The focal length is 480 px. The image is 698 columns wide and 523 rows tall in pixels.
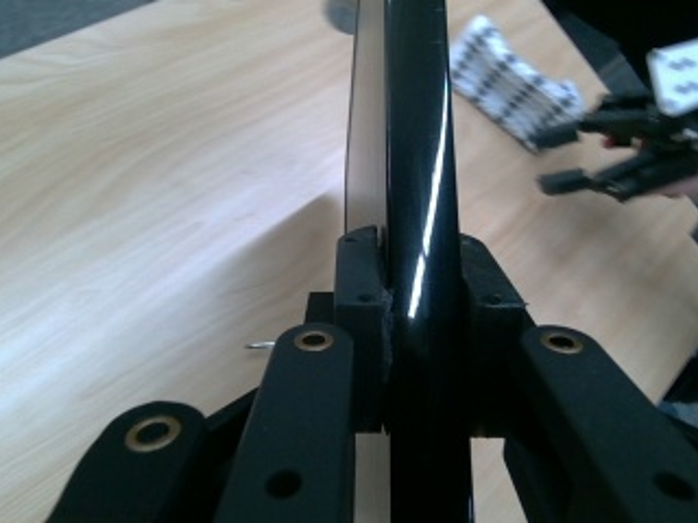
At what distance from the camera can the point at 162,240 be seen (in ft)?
1.220

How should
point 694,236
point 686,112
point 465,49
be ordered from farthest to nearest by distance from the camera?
point 694,236 > point 465,49 > point 686,112

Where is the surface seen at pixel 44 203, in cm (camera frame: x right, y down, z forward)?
(-22.4, -4.3, 35.2)

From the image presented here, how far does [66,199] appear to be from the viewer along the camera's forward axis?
35.8 cm

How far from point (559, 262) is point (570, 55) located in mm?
270

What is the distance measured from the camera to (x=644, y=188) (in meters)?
0.369

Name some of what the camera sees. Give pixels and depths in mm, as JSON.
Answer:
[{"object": "cloth", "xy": [507, 75], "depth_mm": 467}]

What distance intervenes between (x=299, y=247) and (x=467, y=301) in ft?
1.070

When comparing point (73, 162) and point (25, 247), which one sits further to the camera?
point (73, 162)

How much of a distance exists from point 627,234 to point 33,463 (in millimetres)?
585

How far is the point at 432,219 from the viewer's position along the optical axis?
91 millimetres

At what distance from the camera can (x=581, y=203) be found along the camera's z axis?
1.684 ft

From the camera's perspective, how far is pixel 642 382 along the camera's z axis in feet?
1.581

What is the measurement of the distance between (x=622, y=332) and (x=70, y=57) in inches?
22.64

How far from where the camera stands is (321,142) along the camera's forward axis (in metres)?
0.435

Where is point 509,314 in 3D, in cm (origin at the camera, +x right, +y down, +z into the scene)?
(2.7, 0.9, 8.0)

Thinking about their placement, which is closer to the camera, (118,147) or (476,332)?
(476,332)

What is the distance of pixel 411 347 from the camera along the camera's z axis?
84 mm
